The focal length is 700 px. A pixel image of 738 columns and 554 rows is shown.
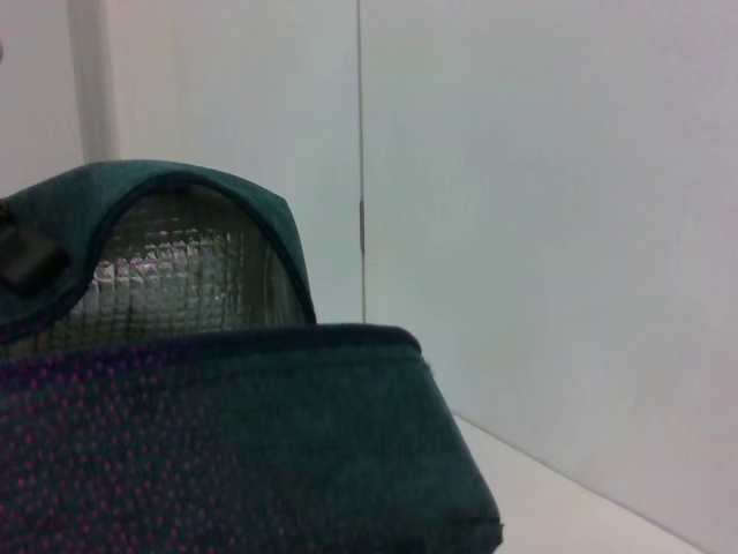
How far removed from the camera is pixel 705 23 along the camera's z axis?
0.316m

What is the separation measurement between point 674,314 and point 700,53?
127mm

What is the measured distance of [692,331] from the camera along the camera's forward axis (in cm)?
35.4

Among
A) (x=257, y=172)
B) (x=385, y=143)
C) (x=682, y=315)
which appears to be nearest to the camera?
(x=682, y=315)

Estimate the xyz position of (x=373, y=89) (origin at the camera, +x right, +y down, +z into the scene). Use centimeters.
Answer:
(-0.3, -14.4, 53.1)

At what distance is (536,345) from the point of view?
445mm

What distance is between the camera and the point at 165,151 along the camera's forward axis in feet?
3.218

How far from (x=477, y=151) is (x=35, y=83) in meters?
1.041

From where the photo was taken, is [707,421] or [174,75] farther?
[174,75]

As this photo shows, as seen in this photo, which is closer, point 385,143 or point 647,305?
point 647,305

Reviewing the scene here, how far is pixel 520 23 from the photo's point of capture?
40.1 cm

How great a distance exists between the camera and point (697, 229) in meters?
0.339

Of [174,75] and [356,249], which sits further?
[174,75]

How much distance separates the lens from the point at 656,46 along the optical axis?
0.337m

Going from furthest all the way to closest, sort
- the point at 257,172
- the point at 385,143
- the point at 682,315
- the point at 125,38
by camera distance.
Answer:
the point at 125,38
the point at 257,172
the point at 385,143
the point at 682,315

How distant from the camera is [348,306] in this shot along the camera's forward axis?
62.7cm

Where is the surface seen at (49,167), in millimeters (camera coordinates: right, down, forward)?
(-584, -198, 1256)

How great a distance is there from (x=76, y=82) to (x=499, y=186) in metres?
1.059

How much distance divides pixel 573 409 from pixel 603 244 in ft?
0.362

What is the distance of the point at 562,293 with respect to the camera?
41.7 cm

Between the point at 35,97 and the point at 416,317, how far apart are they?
0.983 m

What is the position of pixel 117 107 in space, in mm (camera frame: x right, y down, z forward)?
(-429, -283, 1164)

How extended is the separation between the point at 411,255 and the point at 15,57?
983 millimetres
